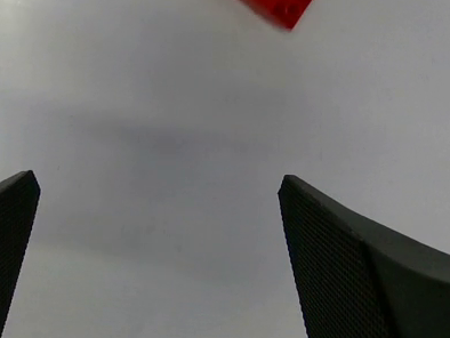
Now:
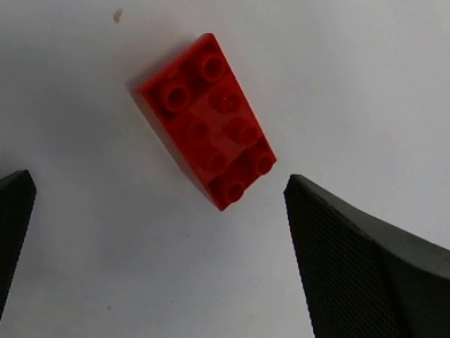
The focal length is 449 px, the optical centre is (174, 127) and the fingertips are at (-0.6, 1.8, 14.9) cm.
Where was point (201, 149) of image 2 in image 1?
out of view
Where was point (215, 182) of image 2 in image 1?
[277, 7]
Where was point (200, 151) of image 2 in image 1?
out of view
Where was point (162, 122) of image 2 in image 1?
out of view
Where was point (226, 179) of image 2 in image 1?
[284, 2]
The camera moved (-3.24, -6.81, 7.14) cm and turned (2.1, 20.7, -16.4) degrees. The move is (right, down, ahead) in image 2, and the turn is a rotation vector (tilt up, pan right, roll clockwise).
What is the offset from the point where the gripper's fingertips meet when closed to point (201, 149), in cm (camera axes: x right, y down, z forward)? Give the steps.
In image 1: out of view, so can't triangulate
Depth ≈ 16.0 cm
Right of the camera = (x - centre x) · depth / focal length = (201 - 174) · 16.0 / 449 = 1.0 cm
Down from the camera = (y - centre y) · depth / focal length = (149 - 127) · 16.0 / 449 = 0.8 cm
Offset = (right, down, depth) - fingertips = (1.0, 0.8, 16.0) - (-0.6, 1.8, 14.9) = (1.6, -1.0, 1.1) cm
Between the fingers? maybe
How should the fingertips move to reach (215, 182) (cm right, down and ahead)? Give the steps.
In image 1: (277, 7)
Lens distortion: small
Without the rotation = (277, 7) rotated by (-2.1, -20.7, 16.4) degrees = (141, 37)
Disparity in y = 37 - 182 = -145 px
Pixels from centre = 37 - 127 = -90 px
Depth = (focal length · move down - pixels from centre · move ahead) / disparity = (449 · (-6.81) - (-90) · 7.14) / (-145) = (-3057.69 - (-642.6)) / (-145) = -2415.09 / (-145) = 16.7 cm
Right of the camera = (x - centre x) · depth / focal length = (215 - 174) · 16.7 / 449 = 1.5 cm
Down from the camera = (y - centre y) · depth / focal length = (182 - 127) · 16.7 / 449 = 2.0 cm
Offset = (right, down, depth) - fingertips = (1.5, 2.0, 16.7) - (-0.6, 1.8, 14.9) = (2.1, 0.2, 1.8) cm
Between the fingers? maybe
